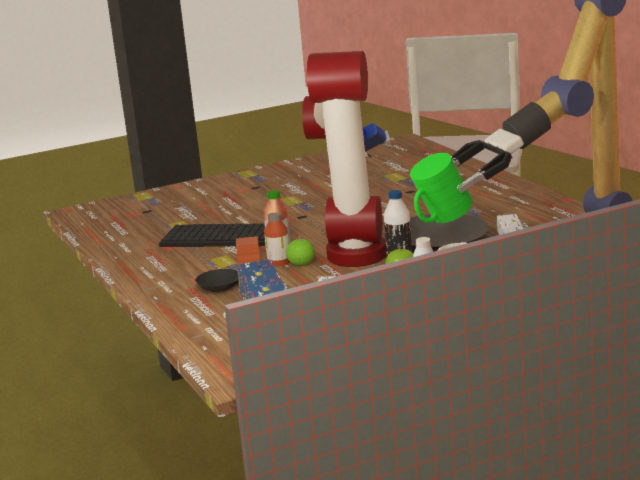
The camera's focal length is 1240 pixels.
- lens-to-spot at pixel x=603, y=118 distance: 8.6 feet
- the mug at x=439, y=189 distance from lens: 7.9 feet
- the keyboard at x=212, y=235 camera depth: 10.0 feet
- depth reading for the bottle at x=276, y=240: 9.3 feet
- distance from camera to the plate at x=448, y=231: 9.8 feet
